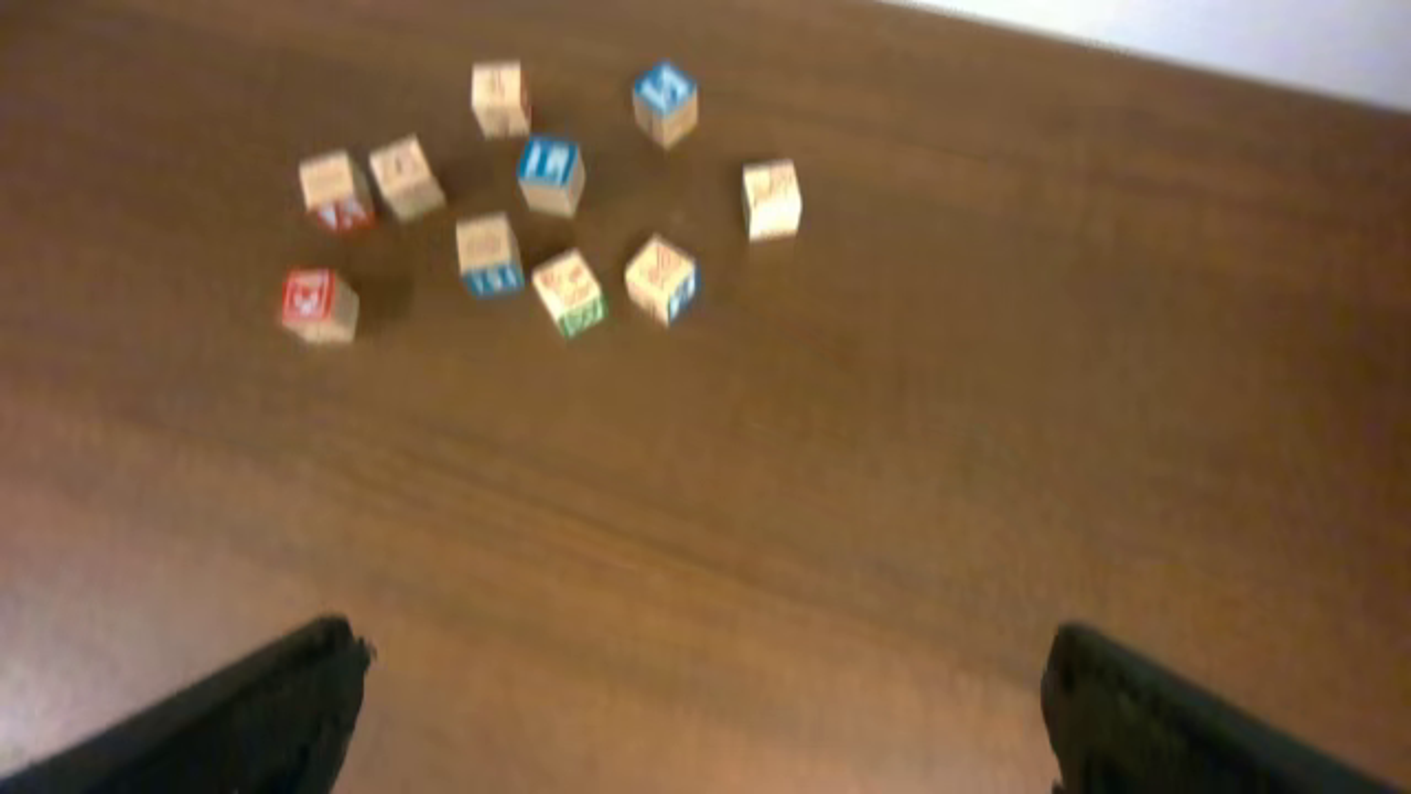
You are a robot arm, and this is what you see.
Prompt: Please work out how wide the butterfly cube near [664, 283] is. In centimeters, please.
Response: 4.0

